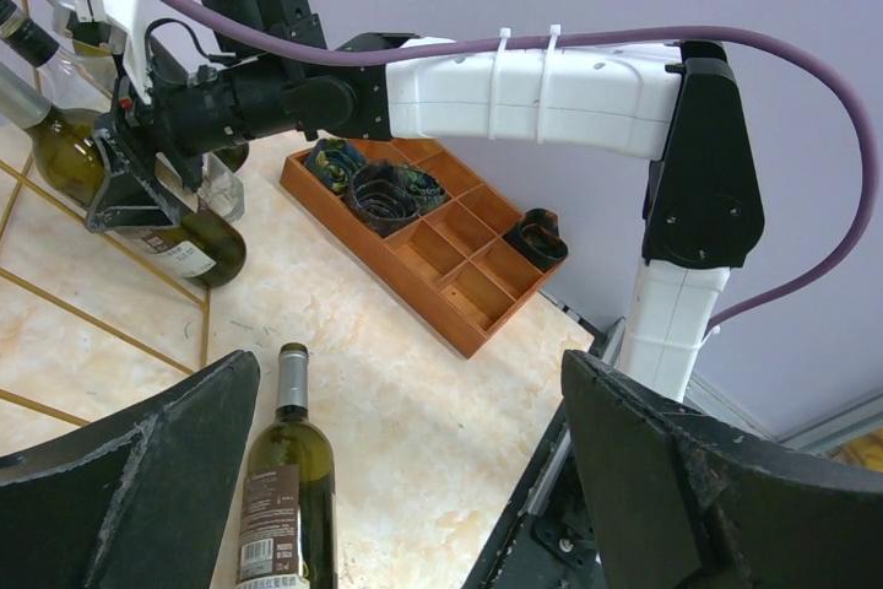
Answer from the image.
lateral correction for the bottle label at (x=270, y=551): Left
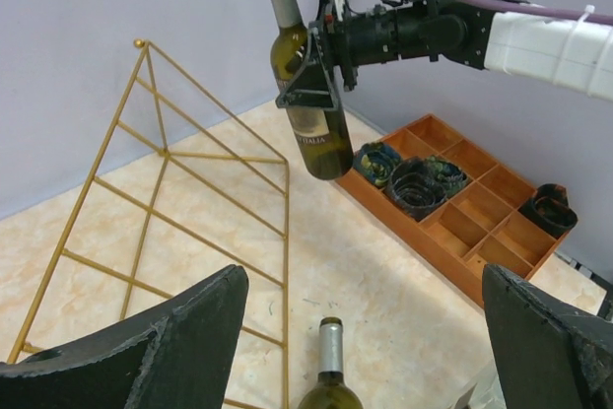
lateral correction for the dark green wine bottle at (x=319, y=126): Left
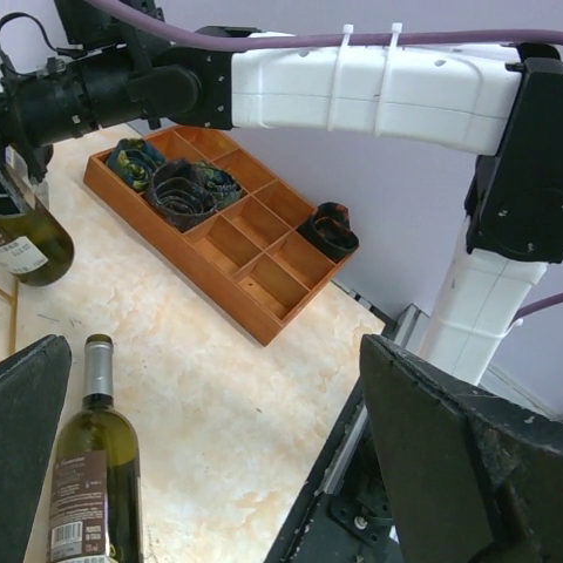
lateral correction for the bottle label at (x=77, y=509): Left
